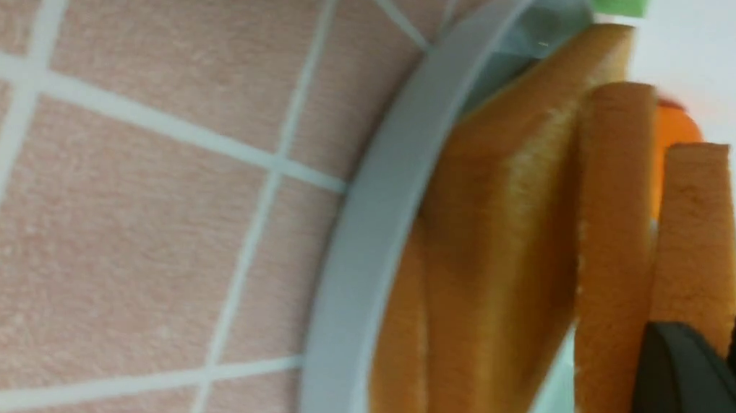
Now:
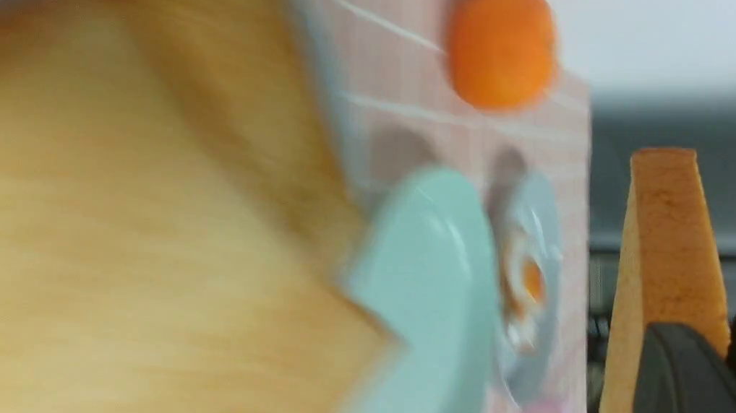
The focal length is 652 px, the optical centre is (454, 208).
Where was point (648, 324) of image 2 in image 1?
on the gripper
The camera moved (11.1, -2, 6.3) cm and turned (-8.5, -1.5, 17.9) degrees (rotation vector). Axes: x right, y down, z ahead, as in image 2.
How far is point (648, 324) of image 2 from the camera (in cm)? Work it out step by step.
Same point in image 1: it moves with the camera, so can't triangulate
Estimated depth ≈ 11.3 cm
